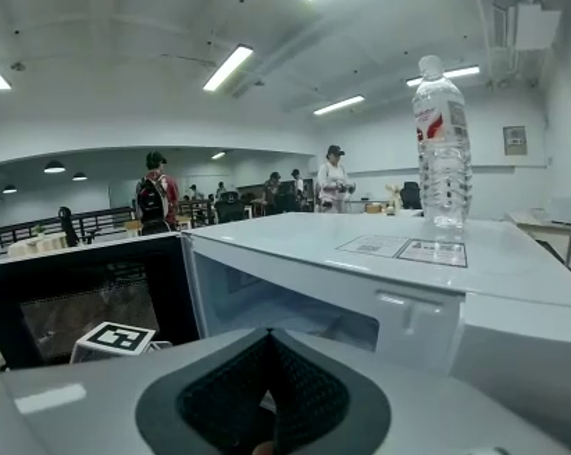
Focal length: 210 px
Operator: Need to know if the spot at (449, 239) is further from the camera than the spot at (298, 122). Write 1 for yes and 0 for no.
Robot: 0
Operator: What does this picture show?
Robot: A gripper in front of a white microwave with its door open and a clear plastic bottle on top, in a large room with several people in the background.
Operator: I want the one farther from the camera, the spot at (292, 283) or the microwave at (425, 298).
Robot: the spot at (292, 283)
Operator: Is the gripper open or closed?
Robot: Closed, with the tips together
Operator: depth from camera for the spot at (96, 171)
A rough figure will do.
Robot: ~3.4 m
